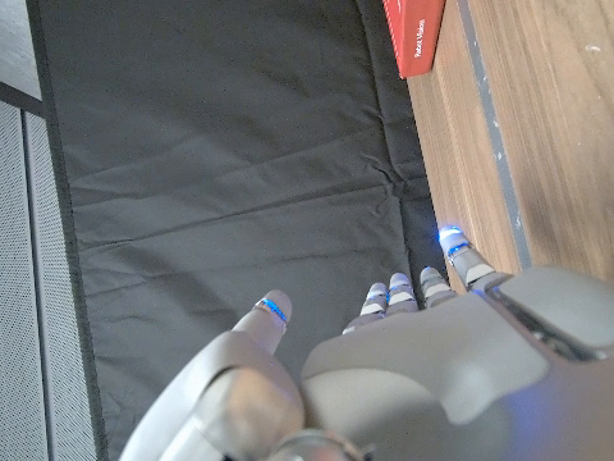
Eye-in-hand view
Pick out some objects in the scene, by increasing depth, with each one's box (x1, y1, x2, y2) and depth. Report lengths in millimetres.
- red box: [384, 0, 445, 78], 293 mm
- black fabric sheet: [32, 0, 445, 458], 613 mm

